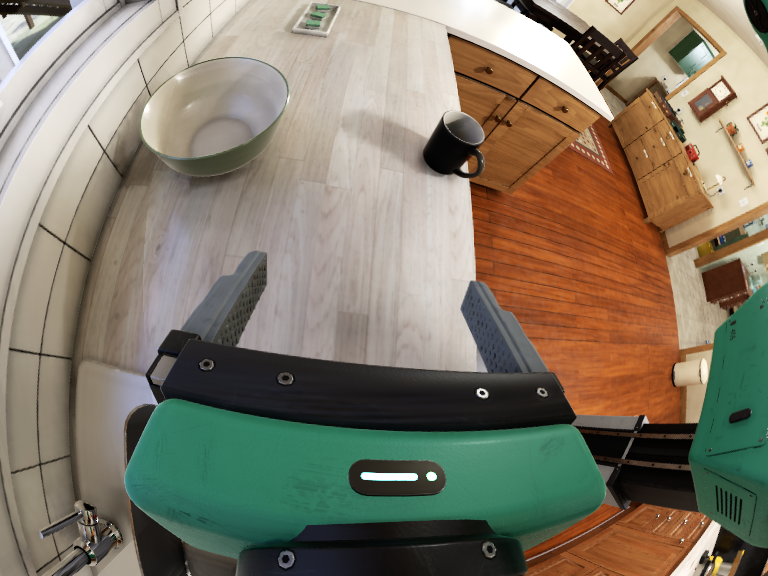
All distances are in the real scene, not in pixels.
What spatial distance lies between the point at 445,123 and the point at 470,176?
0.106m

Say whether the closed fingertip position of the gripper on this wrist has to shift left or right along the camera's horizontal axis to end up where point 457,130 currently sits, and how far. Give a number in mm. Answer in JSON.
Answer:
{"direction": "right", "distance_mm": 141}

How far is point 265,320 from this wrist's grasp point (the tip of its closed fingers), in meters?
0.262

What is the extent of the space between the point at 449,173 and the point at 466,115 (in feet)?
0.364

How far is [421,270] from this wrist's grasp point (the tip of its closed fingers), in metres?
0.301

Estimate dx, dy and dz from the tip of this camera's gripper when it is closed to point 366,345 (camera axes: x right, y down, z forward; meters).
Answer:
(-0.015, 0.080, 0.241)

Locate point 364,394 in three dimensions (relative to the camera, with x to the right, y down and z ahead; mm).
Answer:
(-5, 25, 69)

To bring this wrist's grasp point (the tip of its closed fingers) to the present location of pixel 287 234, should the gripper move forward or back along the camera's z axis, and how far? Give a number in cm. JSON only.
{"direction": "forward", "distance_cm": 25.1}

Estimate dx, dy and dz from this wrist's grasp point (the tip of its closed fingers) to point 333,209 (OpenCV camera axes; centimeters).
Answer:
(-6.7, -11.4, 28.0)

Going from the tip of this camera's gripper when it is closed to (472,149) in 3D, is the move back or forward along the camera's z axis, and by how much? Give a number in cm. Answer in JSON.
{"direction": "forward", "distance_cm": 28.4}

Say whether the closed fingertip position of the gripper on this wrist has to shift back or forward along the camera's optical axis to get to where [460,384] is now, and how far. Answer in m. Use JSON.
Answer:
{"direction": "back", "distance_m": 0.087}

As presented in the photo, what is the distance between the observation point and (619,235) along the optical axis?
2.171m

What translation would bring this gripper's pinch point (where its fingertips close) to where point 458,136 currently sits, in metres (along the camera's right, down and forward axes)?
(0.145, -0.274, 0.339)

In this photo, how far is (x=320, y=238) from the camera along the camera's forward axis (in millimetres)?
427

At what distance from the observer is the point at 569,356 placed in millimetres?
1635

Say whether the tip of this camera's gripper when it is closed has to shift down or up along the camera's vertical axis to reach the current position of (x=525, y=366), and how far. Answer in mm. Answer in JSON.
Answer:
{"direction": "down", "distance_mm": 34}

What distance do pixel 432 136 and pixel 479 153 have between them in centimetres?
8.6

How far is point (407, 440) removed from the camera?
0.059 m

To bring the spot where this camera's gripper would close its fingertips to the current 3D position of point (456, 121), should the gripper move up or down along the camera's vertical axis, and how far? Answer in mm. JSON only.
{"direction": "up", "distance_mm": 289}

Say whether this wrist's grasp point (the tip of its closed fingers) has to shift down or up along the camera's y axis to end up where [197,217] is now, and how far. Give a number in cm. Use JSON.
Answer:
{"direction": "up", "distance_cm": 10.0}
